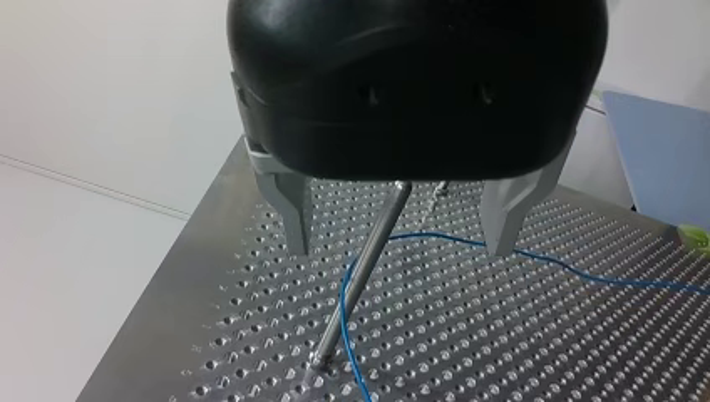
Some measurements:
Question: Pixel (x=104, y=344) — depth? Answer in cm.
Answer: approx. 105.0 centimeters

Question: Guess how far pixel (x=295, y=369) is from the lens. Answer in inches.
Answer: approx. 13.8 inches

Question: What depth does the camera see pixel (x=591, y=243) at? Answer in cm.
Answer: approx. 67.6 centimeters

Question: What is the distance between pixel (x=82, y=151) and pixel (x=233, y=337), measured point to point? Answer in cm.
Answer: approx. 121.0 centimeters

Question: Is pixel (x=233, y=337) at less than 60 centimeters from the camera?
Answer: yep

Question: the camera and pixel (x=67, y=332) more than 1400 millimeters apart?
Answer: nope

